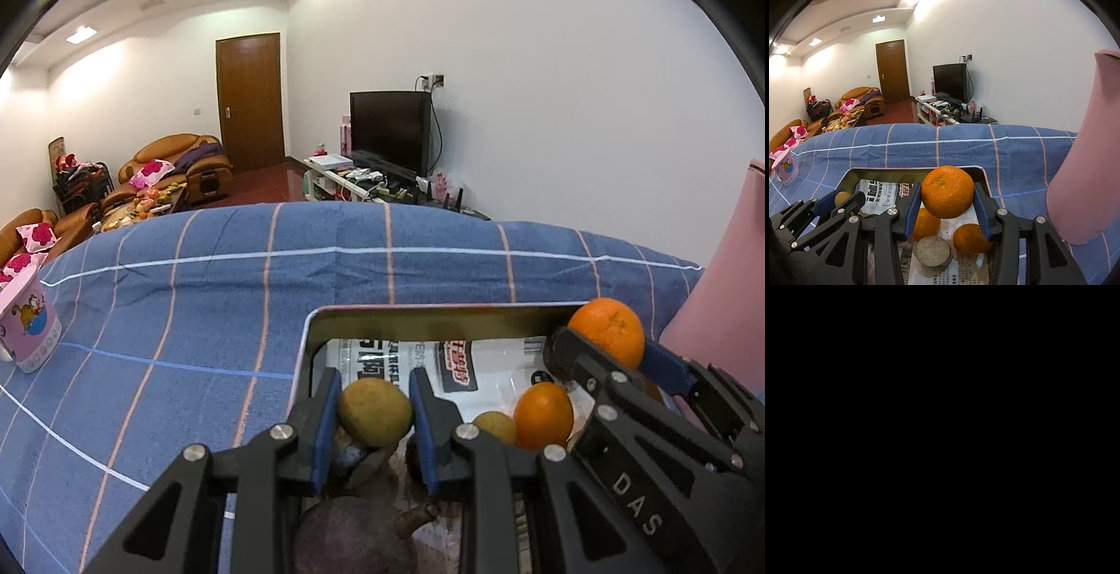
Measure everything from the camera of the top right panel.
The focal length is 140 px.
distance from camera to the large orange seen at 948,192? (in cm) 9.6 cm
How far does point 1029,58 sit from point 914,66? (in cm) 323.9 cm
Tell which is farther away: the cut brown fruit seen at 934,251 or point 1017,152. point 1017,152
What's the distance to point 992,140 from the camera position? (in cm) 20.2 cm
Along the optical axis, what's the offset from point 953,205 to point 850,78? (in cm) 272.8 cm
